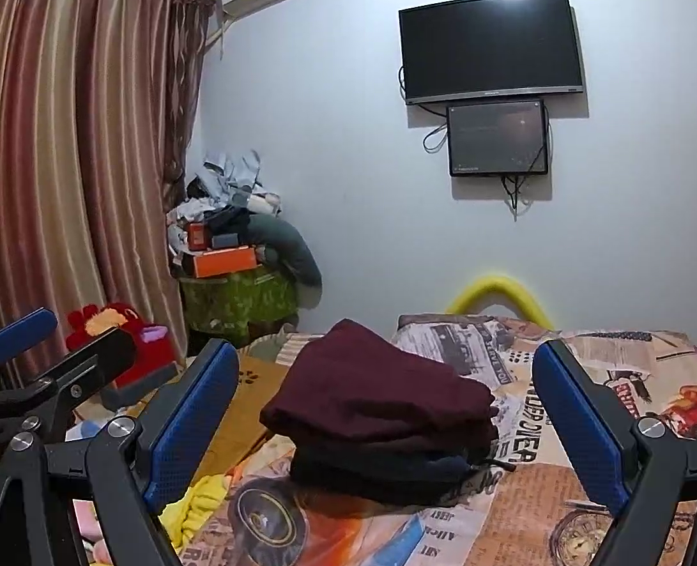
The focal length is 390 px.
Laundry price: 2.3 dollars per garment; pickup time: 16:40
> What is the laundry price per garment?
2.3 dollars
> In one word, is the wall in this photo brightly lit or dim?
Bright
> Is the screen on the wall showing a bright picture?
No, the screen on the wall is dark.
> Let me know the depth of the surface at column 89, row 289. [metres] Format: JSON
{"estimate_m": 1.48}
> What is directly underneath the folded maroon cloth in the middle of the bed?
Dark folded fabric
